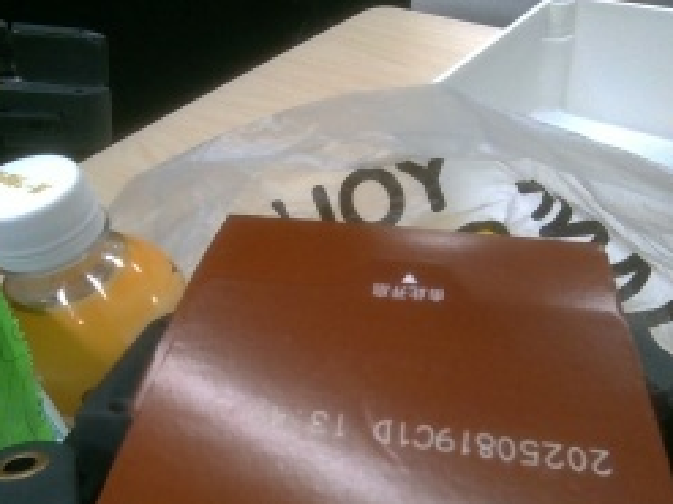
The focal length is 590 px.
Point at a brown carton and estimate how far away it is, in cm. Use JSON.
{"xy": [393, 415], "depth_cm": 7.1}
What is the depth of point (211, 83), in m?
1.419
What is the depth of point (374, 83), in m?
0.521
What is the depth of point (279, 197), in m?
0.243
